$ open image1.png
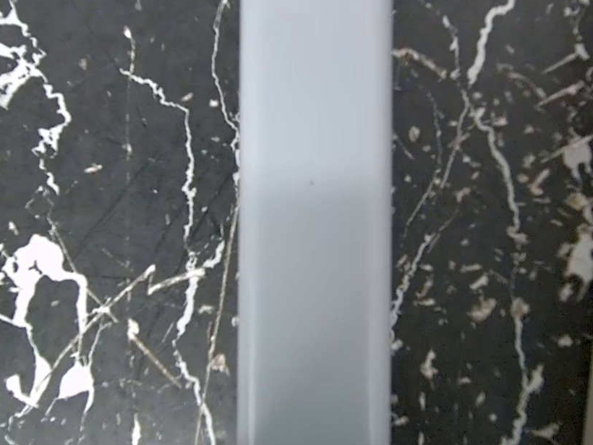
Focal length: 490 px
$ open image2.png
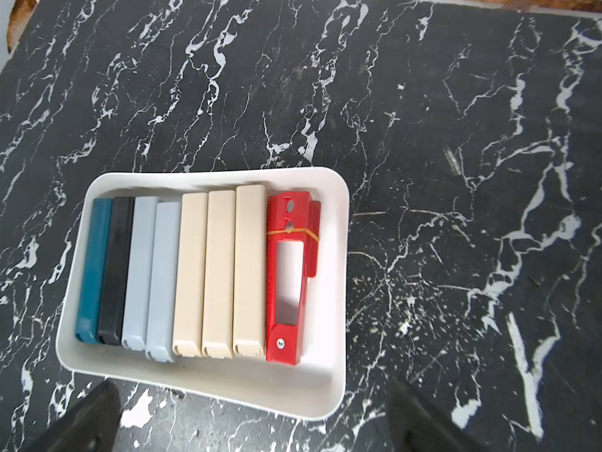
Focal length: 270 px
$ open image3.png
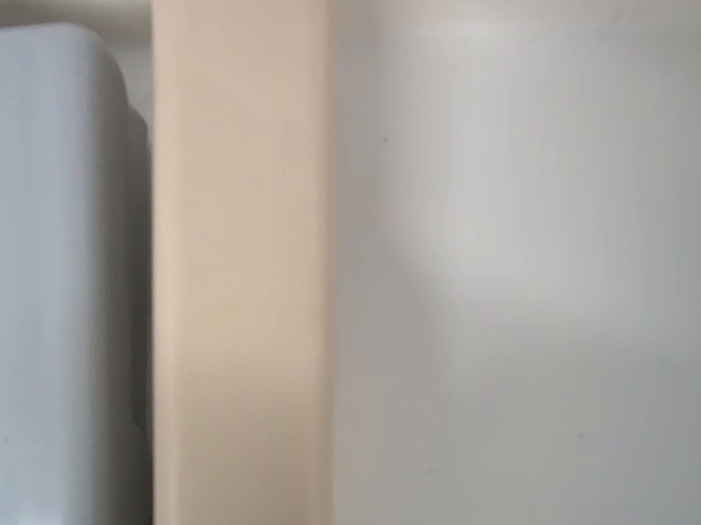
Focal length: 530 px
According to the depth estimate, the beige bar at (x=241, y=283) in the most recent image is 7.3 cm from the camera.
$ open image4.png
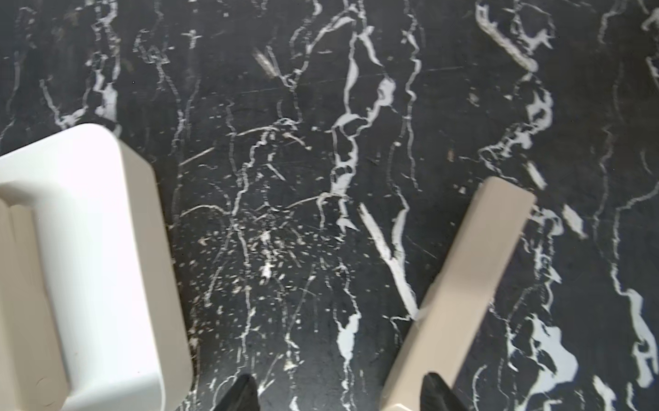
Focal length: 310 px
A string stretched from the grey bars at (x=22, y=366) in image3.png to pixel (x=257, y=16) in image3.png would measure 5.8 cm.
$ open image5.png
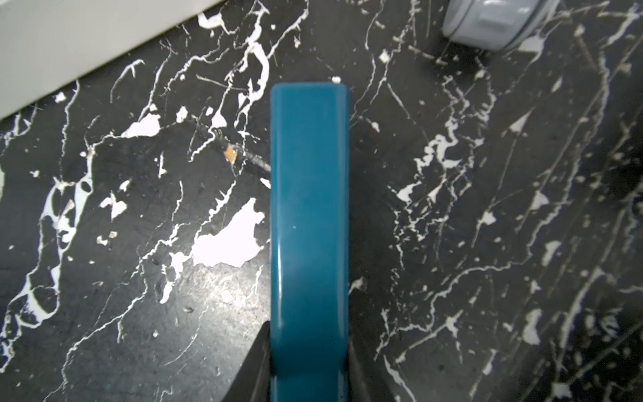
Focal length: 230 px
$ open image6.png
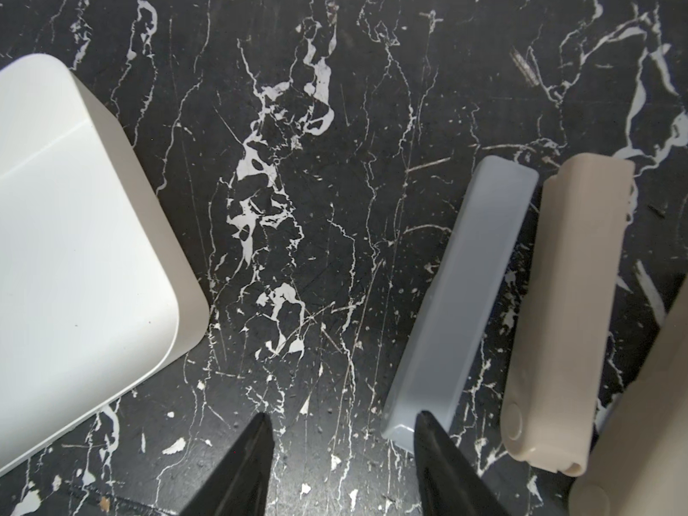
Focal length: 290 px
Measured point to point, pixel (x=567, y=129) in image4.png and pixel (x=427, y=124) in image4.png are 9.3 cm apart.
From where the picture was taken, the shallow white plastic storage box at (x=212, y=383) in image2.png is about 22.9 cm away.
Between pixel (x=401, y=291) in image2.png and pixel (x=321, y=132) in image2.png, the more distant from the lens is pixel (x=321, y=132) in image2.png.
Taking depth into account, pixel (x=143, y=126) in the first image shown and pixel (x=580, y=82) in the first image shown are 10.6 cm apart.
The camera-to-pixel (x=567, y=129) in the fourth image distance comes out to 20.4 cm.
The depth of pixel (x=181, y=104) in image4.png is 24.9 cm.
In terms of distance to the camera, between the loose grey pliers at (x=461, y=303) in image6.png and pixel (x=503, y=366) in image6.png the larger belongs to pixel (x=503, y=366) in image6.png.
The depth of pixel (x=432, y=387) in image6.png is 13.3 cm.
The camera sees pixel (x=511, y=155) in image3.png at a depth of 11.9 cm.
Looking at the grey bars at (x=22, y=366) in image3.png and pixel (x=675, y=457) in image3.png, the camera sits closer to the grey bars at (x=22, y=366) in image3.png.
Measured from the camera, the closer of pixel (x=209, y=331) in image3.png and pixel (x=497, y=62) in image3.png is pixel (x=209, y=331) in image3.png.
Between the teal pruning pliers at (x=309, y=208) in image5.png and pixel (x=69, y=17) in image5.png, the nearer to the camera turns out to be the teal pruning pliers at (x=309, y=208) in image5.png.
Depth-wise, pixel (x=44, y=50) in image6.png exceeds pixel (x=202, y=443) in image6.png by 4.9 cm.
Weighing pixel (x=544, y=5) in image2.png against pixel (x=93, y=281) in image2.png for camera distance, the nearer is pixel (x=93, y=281) in image2.png.
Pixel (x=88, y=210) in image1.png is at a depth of 12.8 cm.
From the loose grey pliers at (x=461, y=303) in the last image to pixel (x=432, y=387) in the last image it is 3.9 cm.
